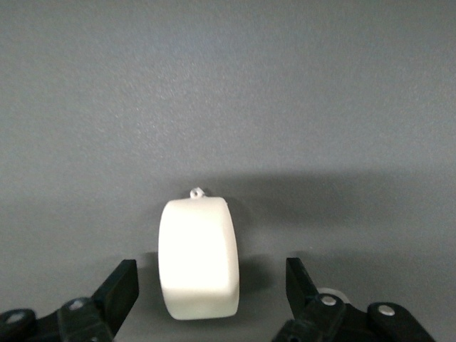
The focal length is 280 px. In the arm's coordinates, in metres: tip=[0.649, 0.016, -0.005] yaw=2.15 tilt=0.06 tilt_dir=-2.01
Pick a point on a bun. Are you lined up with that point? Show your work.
Bun: pixel (198, 256)
Where the gripper would land: (212, 278)
Offset right in the image ~ -0.002 m
Offset up in the image ~ 0.026 m
Image right, in the arm's axes = (cos(yaw), sin(yaw)) = (cos(2.15), sin(2.15)) = (-0.547, 0.837)
Image up, in the arm's axes = (-sin(yaw), cos(yaw)) = (-0.837, -0.547)
Move = offset right * image right + offset up * image up = -0.002 * (-0.547, 0.837) + 0.026 * (-0.837, -0.547) = (-0.021, -0.016) m
New position = tip + move = (0.649, 0.016) + (-0.021, -0.016) = (0.628, 0.000) m
Length of the move = sqrt((-0.021)**2 + (-0.016)**2) = 0.026 m
Lined up (within 0.02 m)? 0.026 >= 0.02, so no
